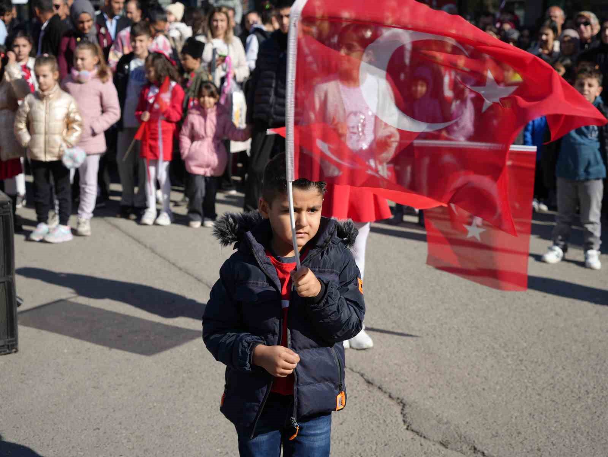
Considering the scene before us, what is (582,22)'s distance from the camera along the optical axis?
1005 cm

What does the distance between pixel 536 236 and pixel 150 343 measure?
4714 millimetres

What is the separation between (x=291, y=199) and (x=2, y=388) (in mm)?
2718

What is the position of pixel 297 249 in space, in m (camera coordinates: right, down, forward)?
(-0.02, 0.06, 2.31)

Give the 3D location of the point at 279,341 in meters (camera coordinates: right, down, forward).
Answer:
(-0.08, 0.38, 2.54)

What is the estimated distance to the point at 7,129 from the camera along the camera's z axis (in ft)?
24.3

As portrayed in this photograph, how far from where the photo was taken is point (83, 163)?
7.67 meters

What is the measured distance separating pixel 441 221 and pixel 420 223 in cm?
488

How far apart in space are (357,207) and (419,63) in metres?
1.86

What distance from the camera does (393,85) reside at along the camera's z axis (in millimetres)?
2762

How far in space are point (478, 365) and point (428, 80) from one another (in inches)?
93.8

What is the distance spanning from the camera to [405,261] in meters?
6.95

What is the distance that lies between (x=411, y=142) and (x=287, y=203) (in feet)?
2.08

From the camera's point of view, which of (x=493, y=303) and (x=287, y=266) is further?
(x=493, y=303)

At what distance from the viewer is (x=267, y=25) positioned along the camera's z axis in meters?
10.7

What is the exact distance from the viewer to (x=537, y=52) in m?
10.3

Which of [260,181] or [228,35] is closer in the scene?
[260,181]

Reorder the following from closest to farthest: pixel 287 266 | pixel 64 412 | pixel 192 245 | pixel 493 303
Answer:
pixel 287 266, pixel 64 412, pixel 493 303, pixel 192 245

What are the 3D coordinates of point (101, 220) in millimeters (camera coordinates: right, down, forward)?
(-2273, -89, 8383)

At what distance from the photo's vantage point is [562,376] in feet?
14.7

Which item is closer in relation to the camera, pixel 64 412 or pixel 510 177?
pixel 510 177

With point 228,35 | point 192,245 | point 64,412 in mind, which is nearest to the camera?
point 64,412

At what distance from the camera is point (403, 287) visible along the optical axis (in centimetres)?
616
